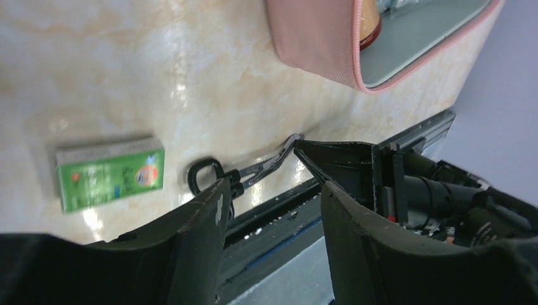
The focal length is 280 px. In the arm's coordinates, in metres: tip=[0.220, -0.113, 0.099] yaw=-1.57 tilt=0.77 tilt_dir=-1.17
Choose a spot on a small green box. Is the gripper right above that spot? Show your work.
Small green box: pixel (105, 173)
Going straight down, the gripper lands at: (192, 127)
Error right in the image ≈ -0.065 m
Error up in the image ≈ 0.000 m
Image right, in the arm's axes = (cos(yaw), sin(yaw)) = (cos(-1.57), sin(-1.57)) = (0.001, -1.000)
Image up, in the arm's axes = (-sin(yaw), cos(yaw)) = (1.000, 0.001)
Move = error right * image right + error up * image up = -0.065 * (0.001, -1.000) + 0.000 * (1.000, 0.001) = (0.000, 0.065) m
New position = tip + move = (0.220, -0.113) + (0.000, 0.065) = (0.220, -0.048) m
Length of the move = sqrt(0.000^2 + 0.065^2) = 0.065 m
Lined up (within 0.02 m)? 0.065 >= 0.02, so no
